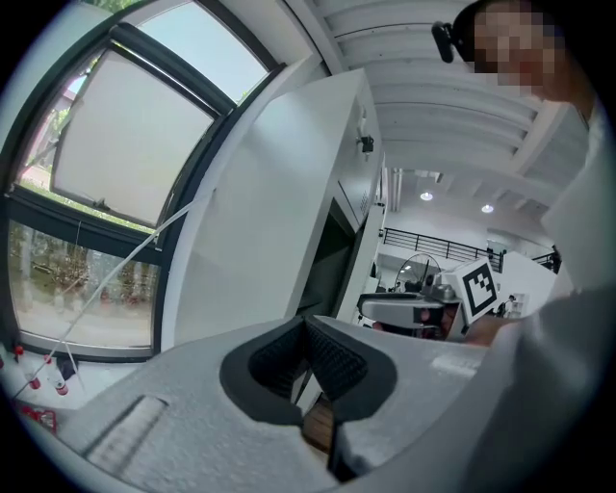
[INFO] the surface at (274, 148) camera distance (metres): 0.309
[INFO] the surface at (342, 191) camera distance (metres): 0.260
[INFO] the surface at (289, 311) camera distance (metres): 0.193
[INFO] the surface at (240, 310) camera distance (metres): 0.232
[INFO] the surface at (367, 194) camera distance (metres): 0.427
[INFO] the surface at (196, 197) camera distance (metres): 0.555
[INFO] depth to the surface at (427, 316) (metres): 0.138
